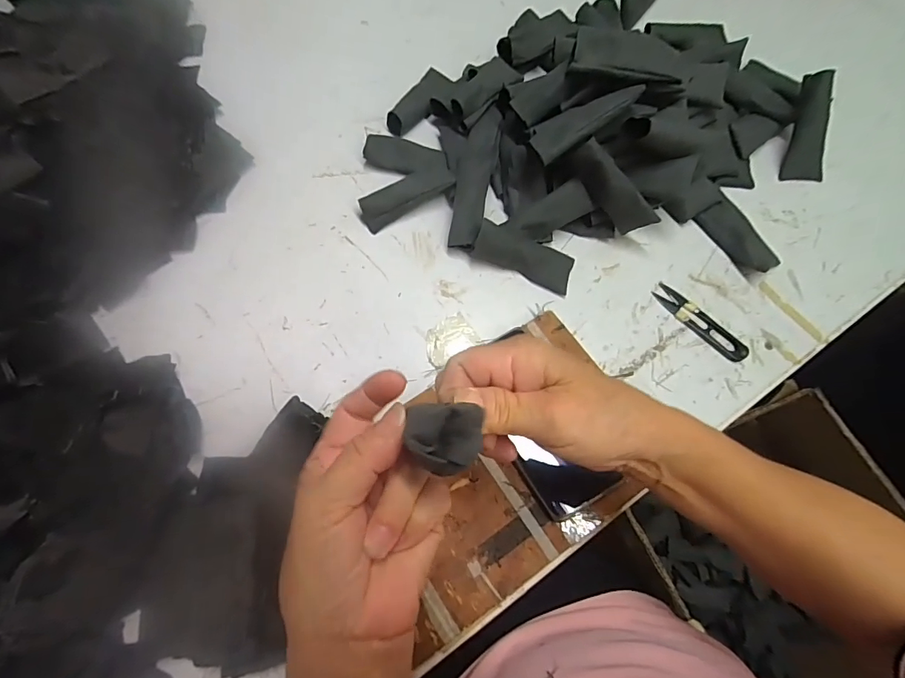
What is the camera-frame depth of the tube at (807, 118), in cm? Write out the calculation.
Edges: (812, 74), (800, 180)
True span across the view ≈ 11.3 cm
Span in the image = sqrt((812 - 800)^2 + (180 - 74)^2) = 107 px
Focal length ≈ 460 px
Distance = focal length * true span / span in the image = 460 * 11.3 / 107 = 48.6 cm
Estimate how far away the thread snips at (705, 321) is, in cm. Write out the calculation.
Edges: (658, 286), (747, 357)
True span across the view ≈ 11.1 cm
Span in the image = sqrt((747 - 658)^2 + (357 - 286)^2) = 114 px
Distance = focal length * true span / span in the image = 460 * 11.1 / 114 = 44.8 cm
